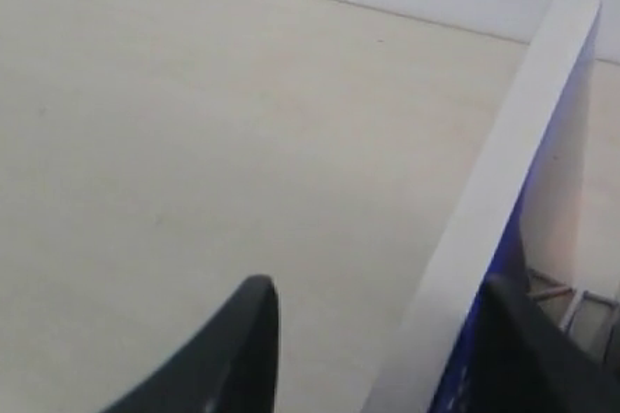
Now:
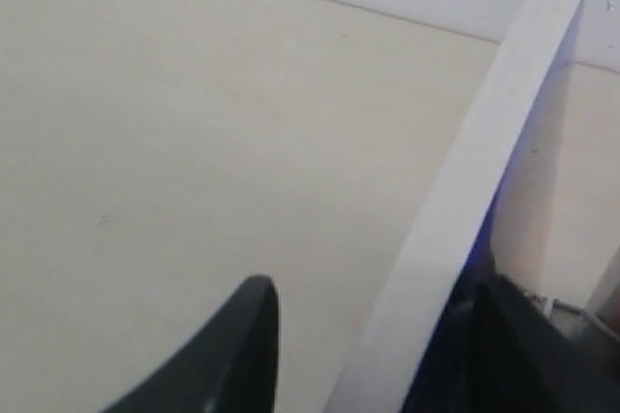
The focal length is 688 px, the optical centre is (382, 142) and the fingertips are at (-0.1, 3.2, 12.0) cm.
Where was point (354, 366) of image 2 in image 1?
[391, 362]
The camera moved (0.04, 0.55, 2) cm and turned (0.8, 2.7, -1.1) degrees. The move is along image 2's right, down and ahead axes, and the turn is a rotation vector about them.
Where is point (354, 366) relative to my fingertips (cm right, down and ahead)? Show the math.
Same point in image 1: (391, 362)
Lens distortion: small
Without the rotation = (391, 362) rotated by (-0.8, -2.7, 1.1) degrees = (354, 373)
Disparity in y = 373 - 366 = 7 px, too small to triangulate
Depth by eye ~ 10.9 cm
Right of the camera = (x - centre x) * depth / focal length = (354 - 382) * 10.9 / 688 = -0.4 cm
Down from the camera = (y - centre y) * depth / focal length = (366 - 142) * 10.9 / 688 = 3.5 cm
From the fingertips = (right, down, depth) - fingertips = (-0.4, 3.5, 10.9) - (-0.1, 3.2, 12.0) = (-0.3, 0.3, -1.1) cm
Is that point where the fingertips would close? yes
